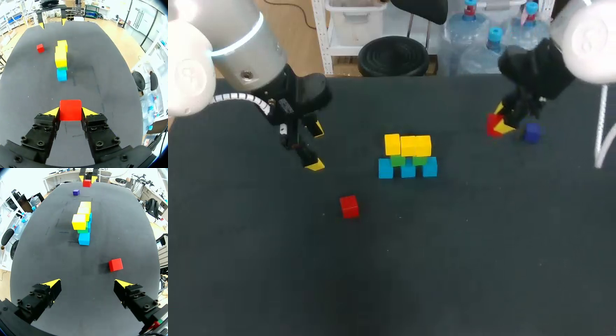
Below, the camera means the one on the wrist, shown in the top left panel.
What depth does the camera see the spot at (64, 120) at?
Answer: 95 mm
Let me know the depth of the spot at (106, 57).
Answer: 333 mm
does the camera sit more than 200 mm from the small red cube seen at (70, 107)
Answer: no
How far does the spot at (64, 120) sit from the small red cube seen at (70, 107)?
Answer: 22 mm
Tell me how far into the scene the spot at (123, 53) sits, measured from the camera.
Answer: 1638 mm
400 mm: is the spot at (74, 125) farther than that from the camera?
Answer: no
